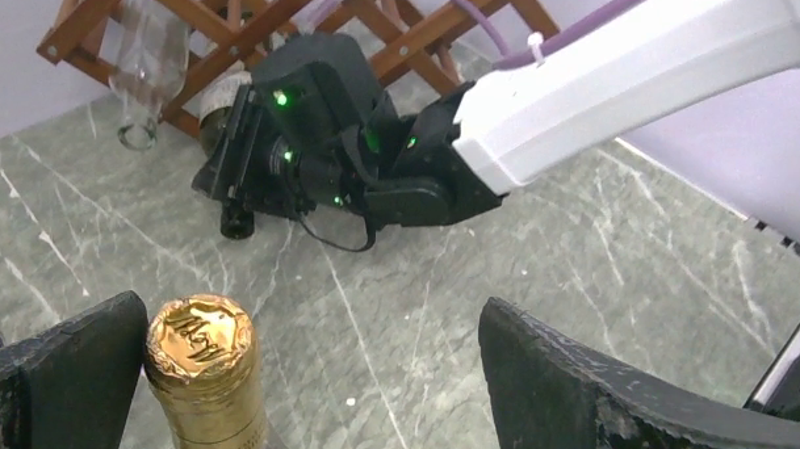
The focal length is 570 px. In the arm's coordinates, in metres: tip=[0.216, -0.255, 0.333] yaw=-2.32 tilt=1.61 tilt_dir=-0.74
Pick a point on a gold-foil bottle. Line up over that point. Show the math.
Gold-foil bottle: pixel (200, 377)
Where the gripper would land: below the image
Error right in the image ≈ -0.025 m
Error up in the image ≈ -0.023 m (measured in the arm's xy plane; from this camera angle, the point appears above the landing spot)
Image right, in the arm's axes = (cos(yaw), sin(yaw)) = (cos(-2.32), sin(-2.32)) = (-0.681, -0.732)
Image up, in the arm's axes = (-sin(yaw), cos(yaw)) = (0.732, -0.681)
Move = error right × image right + error up × image up = -0.025 × (-0.681, -0.732) + (-0.023) × (0.732, -0.681) = (0.000, 0.034) m
Target = tip + move = (0.216, -0.255) + (0.000, 0.034) = (0.216, -0.221) m
Length of the move = √(0.000² + 0.034²) = 0.034 m
Lined up to begin with (within 0.02 m)? 0.034 ≥ 0.02, so no
